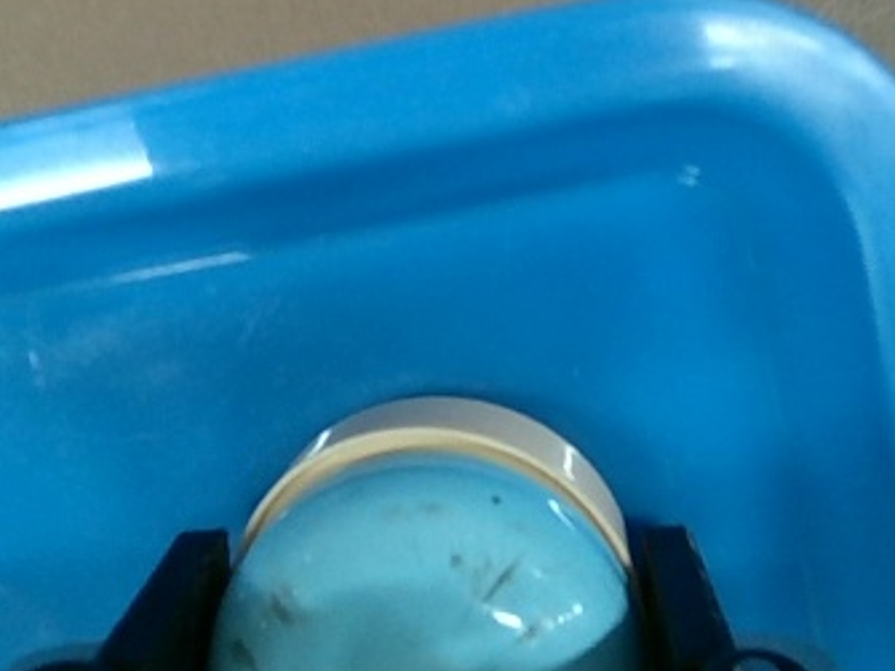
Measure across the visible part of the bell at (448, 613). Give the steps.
Real size ~ 5.3 cm
Opposite edges: (220, 613), (637, 613)
Size in pixels = 637 - 220 = 417 px
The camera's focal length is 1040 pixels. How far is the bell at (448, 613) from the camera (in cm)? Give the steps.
Depth = focal length * real size / size in pixels = 1040 * 5.3 / 417 = 13.2 cm
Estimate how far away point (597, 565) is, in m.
0.128
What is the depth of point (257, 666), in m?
0.125
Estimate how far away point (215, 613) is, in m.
0.142
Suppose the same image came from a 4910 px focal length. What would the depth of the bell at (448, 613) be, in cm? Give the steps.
Depth = focal length * real size / size in pixels = 4910 * 5.3 / 417 = 62.4 cm
